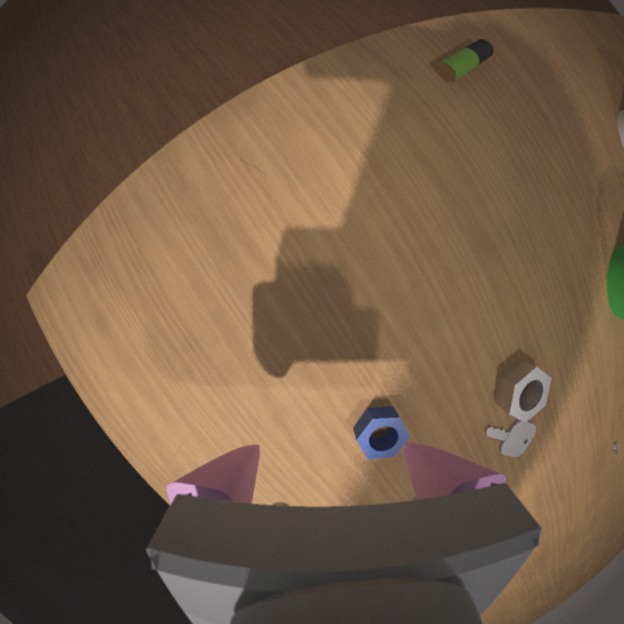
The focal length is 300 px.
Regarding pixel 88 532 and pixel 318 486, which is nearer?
pixel 318 486

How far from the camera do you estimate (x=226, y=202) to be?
139 mm

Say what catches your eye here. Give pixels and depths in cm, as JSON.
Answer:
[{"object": "key", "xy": [513, 437], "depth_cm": 15.9}, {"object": "battery", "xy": [465, 60], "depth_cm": 11.4}, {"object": "nut", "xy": [384, 442], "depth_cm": 15.3}]

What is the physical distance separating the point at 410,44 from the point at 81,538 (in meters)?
0.70

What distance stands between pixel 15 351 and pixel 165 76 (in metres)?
1.57

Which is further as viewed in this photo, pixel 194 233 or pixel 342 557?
pixel 194 233

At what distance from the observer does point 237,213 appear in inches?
5.51

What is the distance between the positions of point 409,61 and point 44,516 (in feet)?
2.17

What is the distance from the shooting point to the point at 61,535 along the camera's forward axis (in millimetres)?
246

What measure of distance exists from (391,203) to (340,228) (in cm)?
3.0

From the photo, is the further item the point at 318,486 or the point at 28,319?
the point at 28,319

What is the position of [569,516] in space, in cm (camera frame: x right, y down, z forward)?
(28.8, 22.9, 18.6)

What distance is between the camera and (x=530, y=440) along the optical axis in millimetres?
161

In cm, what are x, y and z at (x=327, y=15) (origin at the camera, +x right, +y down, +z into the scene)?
(6.6, -129.9, 84.1)

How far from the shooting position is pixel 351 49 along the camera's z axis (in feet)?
0.41

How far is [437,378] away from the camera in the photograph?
0.506 feet

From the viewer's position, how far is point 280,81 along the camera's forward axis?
12.9cm

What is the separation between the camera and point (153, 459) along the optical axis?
160mm
